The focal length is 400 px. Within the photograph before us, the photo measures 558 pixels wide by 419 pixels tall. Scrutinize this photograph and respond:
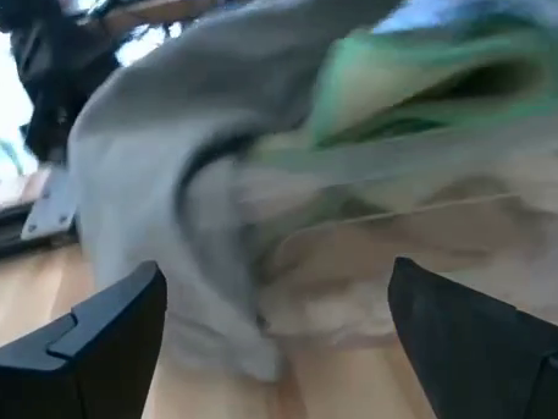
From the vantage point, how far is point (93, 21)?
0.309 m

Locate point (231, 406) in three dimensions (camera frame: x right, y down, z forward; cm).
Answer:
(-2.8, 11.3, 22.3)

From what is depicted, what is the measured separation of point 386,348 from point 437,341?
0.541 ft

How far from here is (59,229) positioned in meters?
0.352

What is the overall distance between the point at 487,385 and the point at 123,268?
15.4 cm

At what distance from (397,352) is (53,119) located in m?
0.297

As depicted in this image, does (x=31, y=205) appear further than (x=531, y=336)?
Yes

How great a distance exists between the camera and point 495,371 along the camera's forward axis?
7.1cm

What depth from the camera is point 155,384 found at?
9.36 inches

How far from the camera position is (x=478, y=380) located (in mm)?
75

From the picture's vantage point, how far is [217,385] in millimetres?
233

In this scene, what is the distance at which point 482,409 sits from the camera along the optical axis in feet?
0.242

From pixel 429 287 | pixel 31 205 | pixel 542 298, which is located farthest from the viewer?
pixel 31 205

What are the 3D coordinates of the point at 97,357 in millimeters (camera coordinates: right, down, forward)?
(-30, 24, 62)

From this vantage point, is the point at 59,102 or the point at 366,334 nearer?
the point at 366,334

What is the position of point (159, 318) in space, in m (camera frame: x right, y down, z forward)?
(-0.029, 0.026, 0.092)

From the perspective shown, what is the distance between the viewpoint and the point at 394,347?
9.42 inches

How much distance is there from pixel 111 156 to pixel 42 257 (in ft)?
0.739

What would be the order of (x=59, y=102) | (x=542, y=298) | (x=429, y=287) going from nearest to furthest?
(x=429, y=287) < (x=542, y=298) < (x=59, y=102)

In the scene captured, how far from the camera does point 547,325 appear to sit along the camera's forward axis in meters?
0.073

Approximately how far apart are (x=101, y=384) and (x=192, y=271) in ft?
0.382
